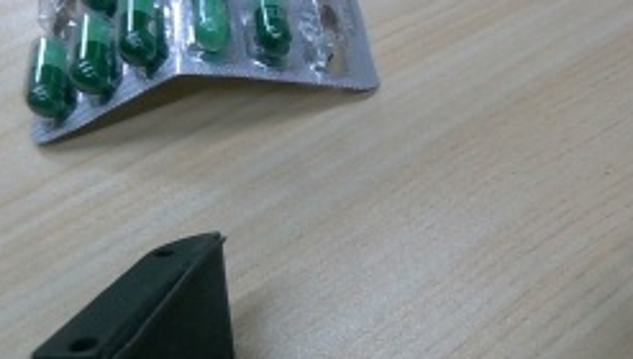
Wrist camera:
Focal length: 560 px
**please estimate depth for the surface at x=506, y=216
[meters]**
0.114

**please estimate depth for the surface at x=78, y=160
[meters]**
0.135

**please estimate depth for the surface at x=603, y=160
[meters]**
0.118

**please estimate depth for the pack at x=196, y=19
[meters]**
0.126

